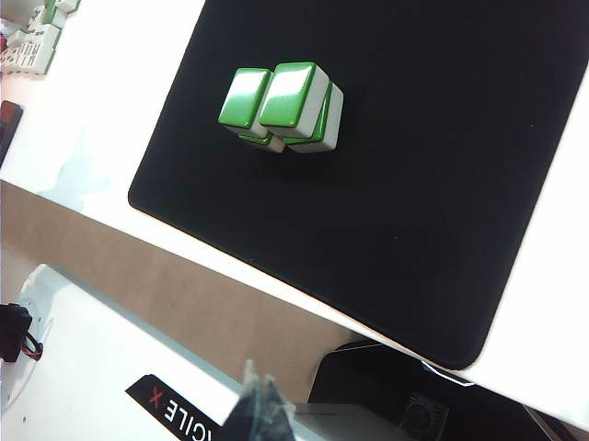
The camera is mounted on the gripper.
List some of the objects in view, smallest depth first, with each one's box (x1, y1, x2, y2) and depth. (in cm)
black mat: [129, 0, 589, 368]; 24.5 cm
green and white block: [260, 62, 329, 138]; 26.4 cm
green and white block: [283, 82, 343, 153]; 27.7 cm
green and white block: [218, 68, 272, 139]; 29.0 cm
green and white block: [238, 132, 285, 153]; 30.5 cm

